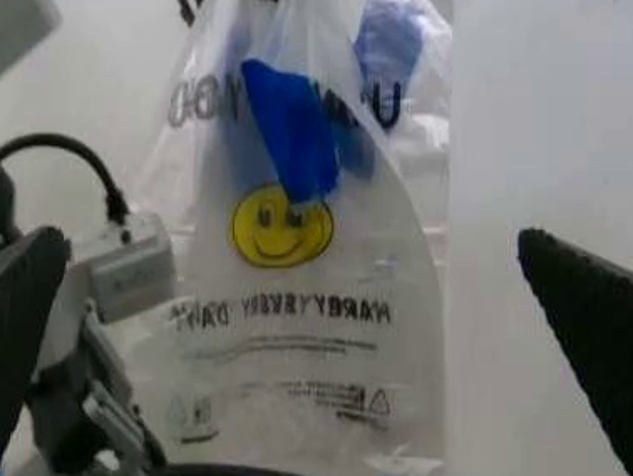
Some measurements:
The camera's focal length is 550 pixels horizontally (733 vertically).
Measure how far the hanging bags located at <297, 279> and point <133, 138> are from each other. I need it in centimeters. Leave out the unit.

21.4

How far from the camera would you say the hanging bags located at <297, 279> is, in centimeters? Leave out the unit.

51.3

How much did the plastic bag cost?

The photo can't show what the bag cost.

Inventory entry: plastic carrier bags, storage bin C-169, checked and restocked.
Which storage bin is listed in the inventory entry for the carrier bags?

Bin C-169

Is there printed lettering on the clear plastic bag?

Yes, there is

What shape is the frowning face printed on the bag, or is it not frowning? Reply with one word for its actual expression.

Smiling

Is it point <116, 111> or point <540, 212> that's farther from the camera?

point <116, 111>

